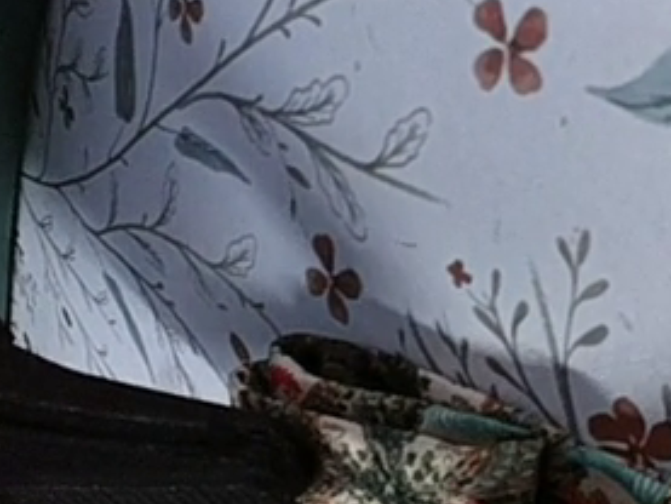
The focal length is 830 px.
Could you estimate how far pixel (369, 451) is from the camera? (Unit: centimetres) It's 10.8cm away.
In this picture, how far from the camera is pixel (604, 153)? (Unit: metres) Maybe 0.085m.
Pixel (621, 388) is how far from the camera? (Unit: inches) 3.6in.
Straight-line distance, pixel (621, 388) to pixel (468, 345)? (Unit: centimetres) About 2.5cm, straight-line.
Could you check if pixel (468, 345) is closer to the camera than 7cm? no
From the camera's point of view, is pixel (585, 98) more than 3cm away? yes
